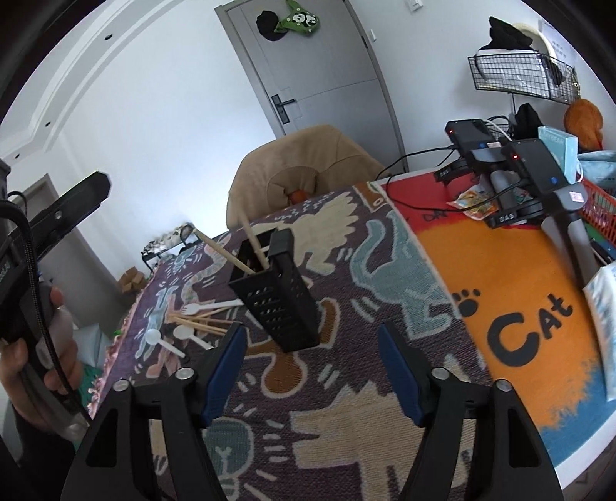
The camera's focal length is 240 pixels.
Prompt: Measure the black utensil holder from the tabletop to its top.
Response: about 121 mm

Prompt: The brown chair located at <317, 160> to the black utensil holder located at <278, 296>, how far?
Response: about 571 mm

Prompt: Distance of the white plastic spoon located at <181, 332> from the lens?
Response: about 355 mm

